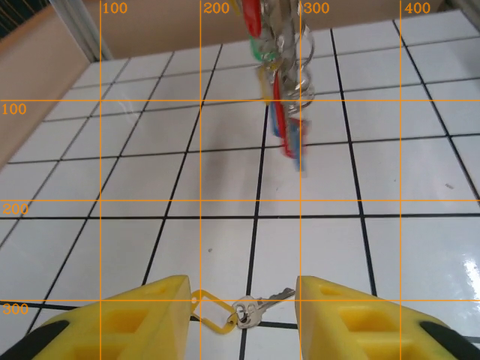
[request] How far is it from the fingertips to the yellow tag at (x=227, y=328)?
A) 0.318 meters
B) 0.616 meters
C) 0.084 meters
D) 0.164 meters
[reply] D
